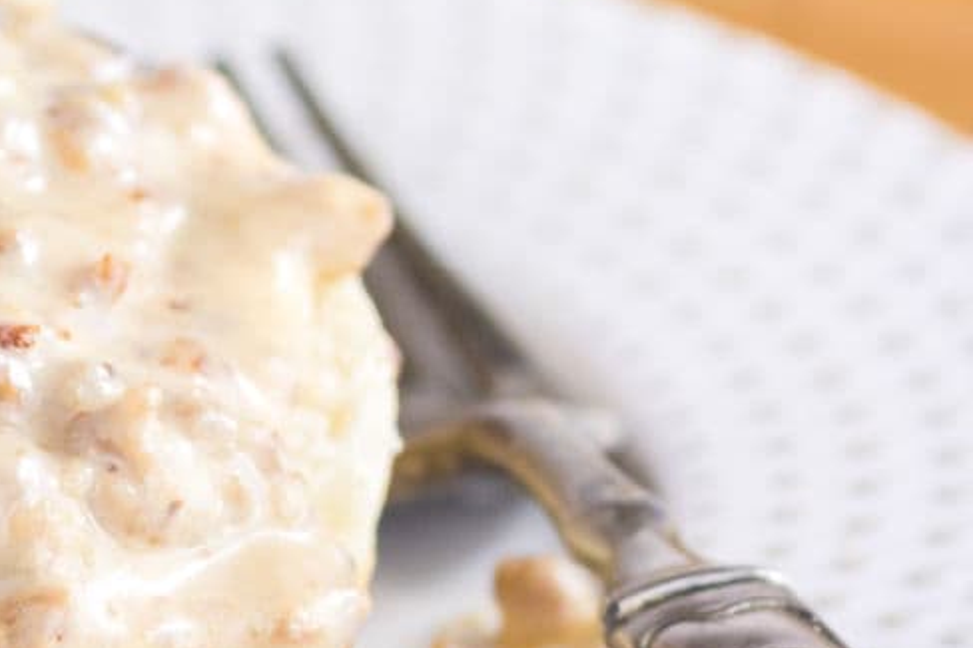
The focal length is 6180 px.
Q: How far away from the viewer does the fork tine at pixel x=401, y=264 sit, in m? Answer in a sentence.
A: The depth of the fork tine at pixel x=401, y=264 is 0.392 m.
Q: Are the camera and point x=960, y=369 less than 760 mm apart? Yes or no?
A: yes
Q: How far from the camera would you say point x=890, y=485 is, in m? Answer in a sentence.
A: In this image, the depth of point x=890, y=485 is roughly 0.360 m.
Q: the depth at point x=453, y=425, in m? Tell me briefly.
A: The depth of point x=453, y=425 is 0.372 m.
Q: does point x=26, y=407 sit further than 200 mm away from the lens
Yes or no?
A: yes
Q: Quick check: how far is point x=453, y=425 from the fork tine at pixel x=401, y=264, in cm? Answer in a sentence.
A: A straight line from point x=453, y=425 to the fork tine at pixel x=401, y=264 would be 2.1 cm long.
